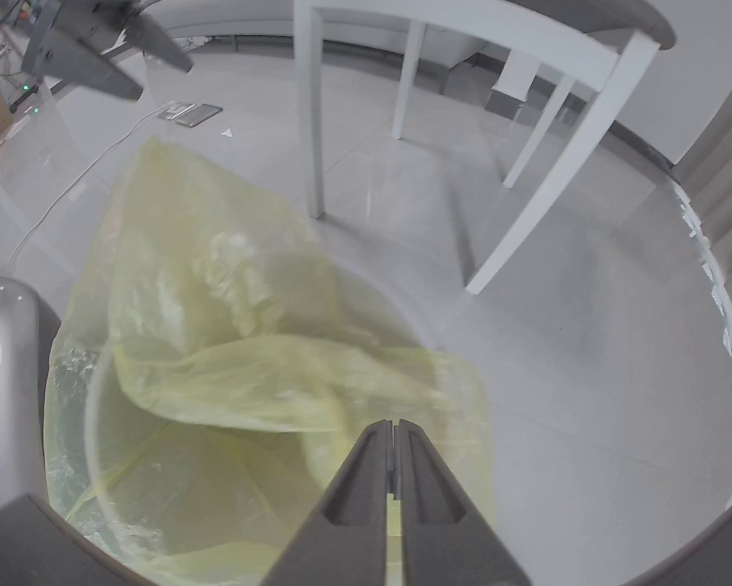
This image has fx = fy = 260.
> checking depth order, point (480, 328) or point (442, 255) nearer the camera? Reply in plain English.
Of point (442, 255) and point (480, 328), the one nearer the lens is point (480, 328).
> For this image, determine the depth of point (524, 429). Answer in metres. Reply in plain English.
The distance between the lens and point (524, 429) is 0.347 metres.
> How far does point (544, 94) lie from the point of view of this shot (metres)? Reply in plain English.
Point (544, 94) is at a depth of 1.153 metres.
